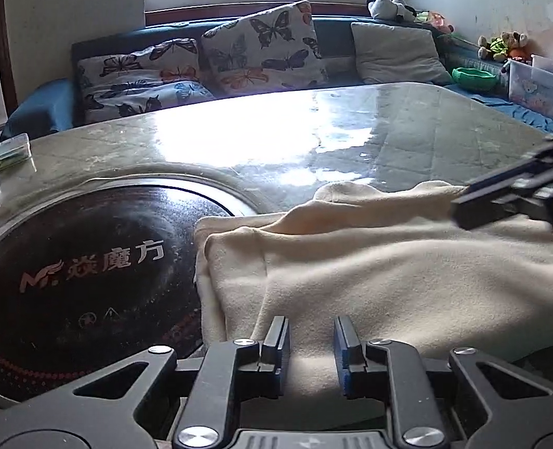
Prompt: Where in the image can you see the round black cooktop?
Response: (76, 277)

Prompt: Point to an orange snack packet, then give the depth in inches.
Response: no orange snack packet visible

